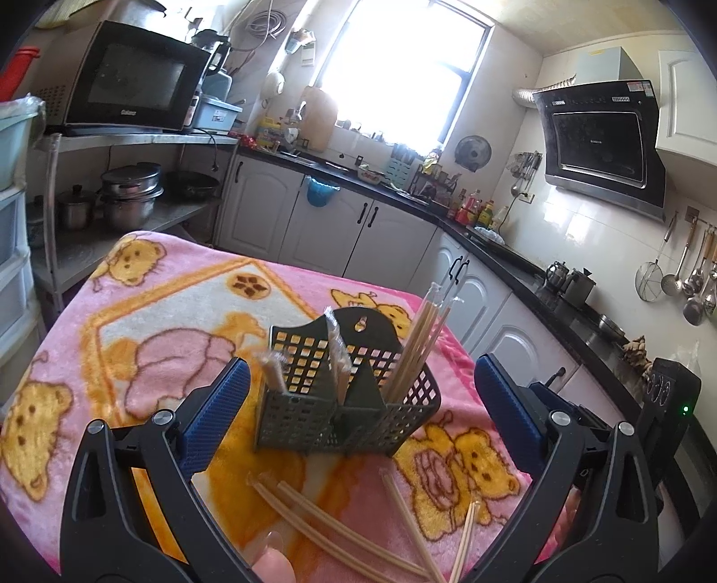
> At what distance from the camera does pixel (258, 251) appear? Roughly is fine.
It's roughly 160 cm from the lens.
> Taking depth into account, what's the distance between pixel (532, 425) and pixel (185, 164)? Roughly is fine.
The distance is about 182 cm.
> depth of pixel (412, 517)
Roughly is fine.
Estimated at 22 cm.
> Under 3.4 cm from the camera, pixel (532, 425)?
no
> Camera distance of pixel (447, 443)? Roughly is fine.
Its depth is about 34 cm.
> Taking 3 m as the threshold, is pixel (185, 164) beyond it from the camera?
no
